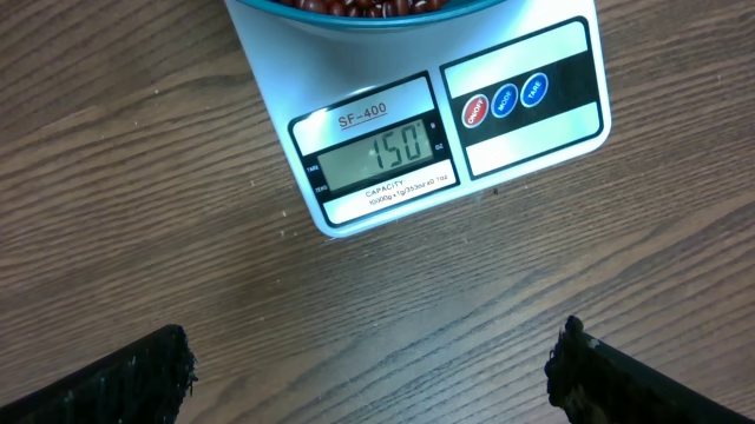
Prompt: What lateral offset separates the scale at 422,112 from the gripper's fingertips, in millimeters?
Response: 21 mm right

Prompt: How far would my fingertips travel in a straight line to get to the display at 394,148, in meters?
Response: 0.107 m

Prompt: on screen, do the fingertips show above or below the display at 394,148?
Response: below

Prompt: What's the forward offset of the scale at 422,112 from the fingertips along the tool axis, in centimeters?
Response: 10.9 cm

